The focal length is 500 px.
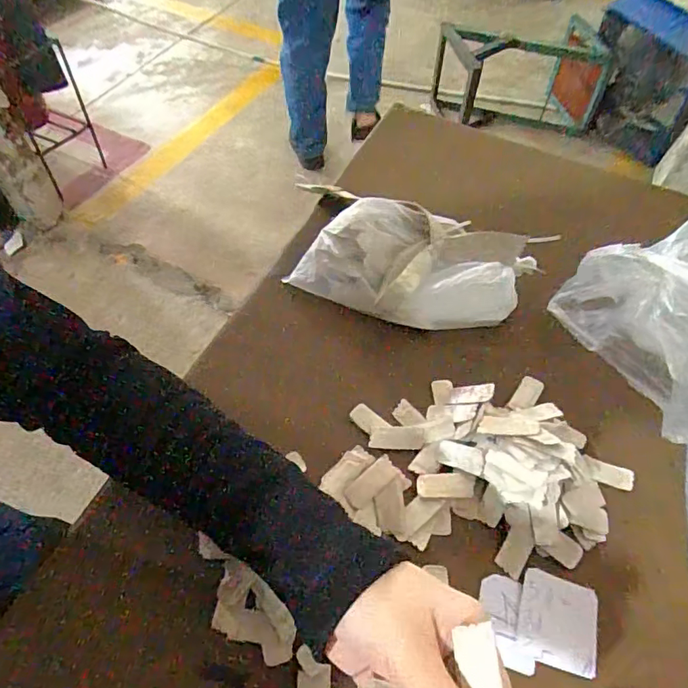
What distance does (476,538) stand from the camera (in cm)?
35.5

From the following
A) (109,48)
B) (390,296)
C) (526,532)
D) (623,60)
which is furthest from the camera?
(109,48)

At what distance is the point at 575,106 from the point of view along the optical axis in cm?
167.1

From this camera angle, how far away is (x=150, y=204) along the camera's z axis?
1551 millimetres

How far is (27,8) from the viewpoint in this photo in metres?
1.30

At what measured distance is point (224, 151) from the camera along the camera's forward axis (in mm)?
1710

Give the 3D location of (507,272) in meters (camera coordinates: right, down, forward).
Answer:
(0.143, -0.063, 0.442)

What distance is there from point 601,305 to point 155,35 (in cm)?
202.6

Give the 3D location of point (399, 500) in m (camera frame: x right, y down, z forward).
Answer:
(0.040, 0.113, 0.364)

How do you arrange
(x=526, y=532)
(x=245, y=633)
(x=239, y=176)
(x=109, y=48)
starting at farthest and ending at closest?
(x=109, y=48) > (x=239, y=176) > (x=526, y=532) > (x=245, y=633)

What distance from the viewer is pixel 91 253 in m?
1.32

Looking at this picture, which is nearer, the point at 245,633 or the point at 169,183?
the point at 245,633

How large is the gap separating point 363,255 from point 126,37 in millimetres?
1985

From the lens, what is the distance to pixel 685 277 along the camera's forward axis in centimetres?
32.1

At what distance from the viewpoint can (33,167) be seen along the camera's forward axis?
1.31m

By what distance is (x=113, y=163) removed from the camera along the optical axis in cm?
159.7

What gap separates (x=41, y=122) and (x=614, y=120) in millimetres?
1736

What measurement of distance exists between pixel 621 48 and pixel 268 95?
1136mm

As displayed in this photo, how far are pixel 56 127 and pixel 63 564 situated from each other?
59.45 inches

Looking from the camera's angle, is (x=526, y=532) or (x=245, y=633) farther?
(x=526, y=532)

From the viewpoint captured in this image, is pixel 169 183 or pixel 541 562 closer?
pixel 541 562

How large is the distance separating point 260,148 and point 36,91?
67.8cm

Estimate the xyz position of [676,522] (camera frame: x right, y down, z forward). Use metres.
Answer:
(0.237, 0.128, 0.360)
